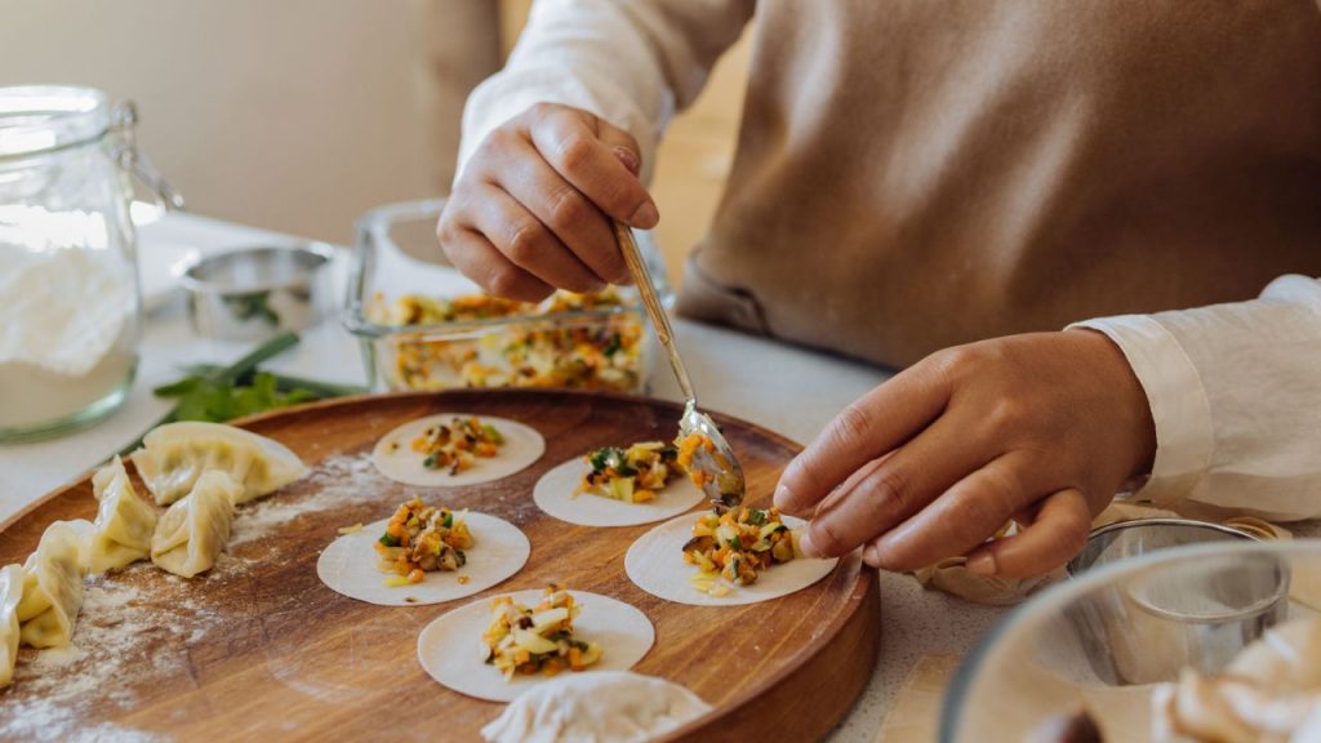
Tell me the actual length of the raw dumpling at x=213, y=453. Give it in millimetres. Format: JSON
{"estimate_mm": 82}

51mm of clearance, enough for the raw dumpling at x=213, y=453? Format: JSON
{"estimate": true}

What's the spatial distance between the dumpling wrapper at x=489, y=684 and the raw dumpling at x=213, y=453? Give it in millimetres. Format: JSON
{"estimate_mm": 223}

